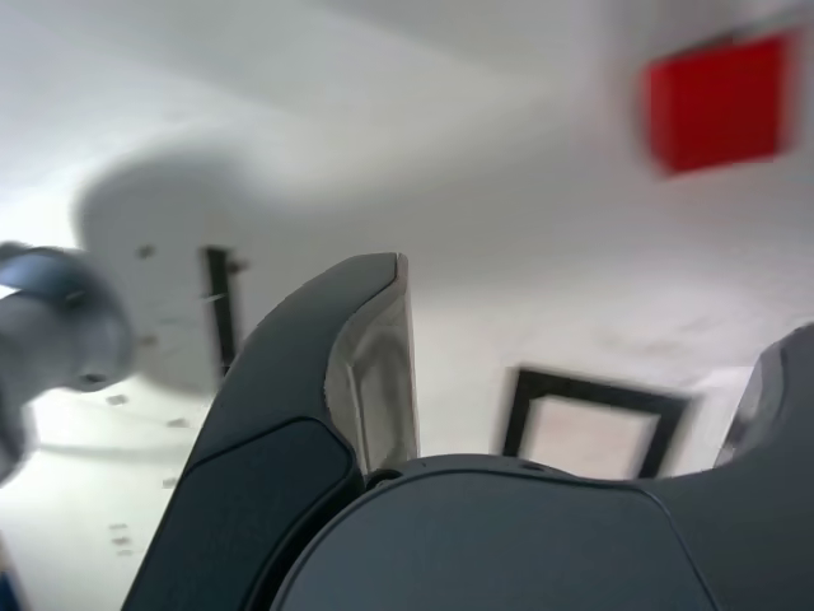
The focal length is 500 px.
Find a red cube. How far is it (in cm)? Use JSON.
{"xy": [716, 101], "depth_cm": 17.5}
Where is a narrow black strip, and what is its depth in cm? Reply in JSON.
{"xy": [216, 255], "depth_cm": 29.8}
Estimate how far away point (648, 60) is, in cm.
20.5
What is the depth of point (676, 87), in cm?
17.7
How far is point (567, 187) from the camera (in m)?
0.23
